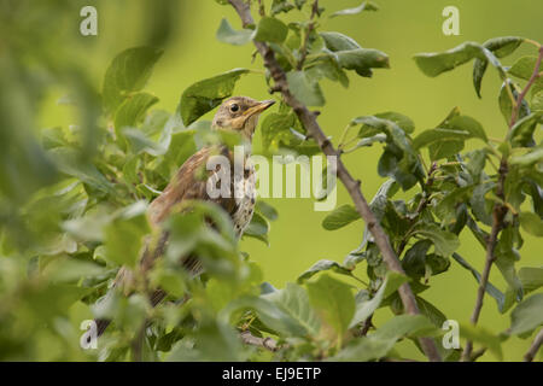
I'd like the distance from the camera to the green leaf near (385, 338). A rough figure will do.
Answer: 94 cm
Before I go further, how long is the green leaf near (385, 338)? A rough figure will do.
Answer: 9 cm
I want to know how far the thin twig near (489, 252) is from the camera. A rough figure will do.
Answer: 100 cm
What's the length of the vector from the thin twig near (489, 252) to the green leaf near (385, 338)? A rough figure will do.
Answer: 13 cm
